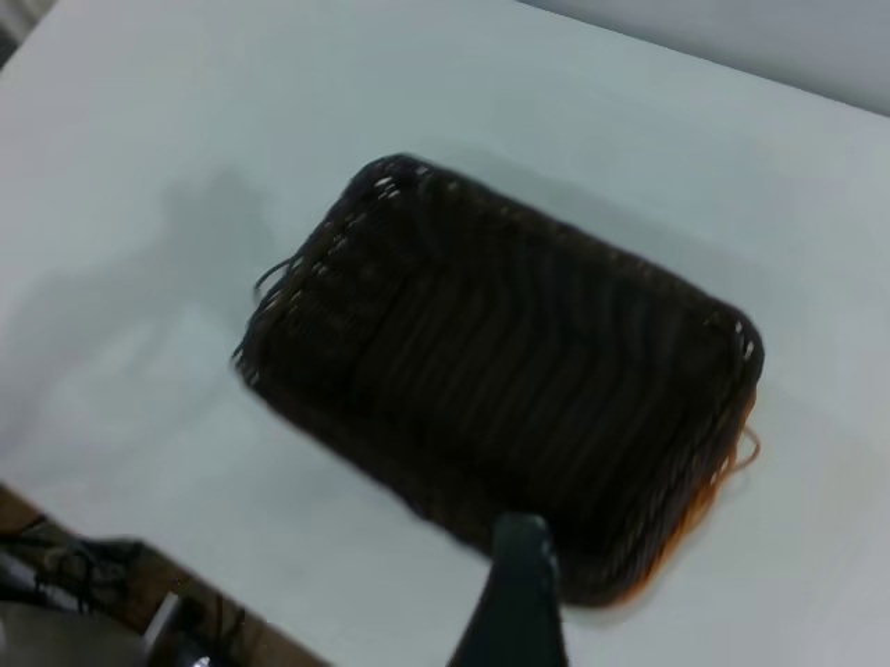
What length does the black basket seen at [515, 377] have? Round it.
33cm.
Tell me the width of the black basket seen at [515, 377] in the real world. Round it.
21cm.
What's the distance from my viewpoint to the black basket seen at [515, 377]? Round it.
64cm.
How far is the brown basket seen at [709, 492] from the black basket seen at [515, 377]? Round it.
18cm.
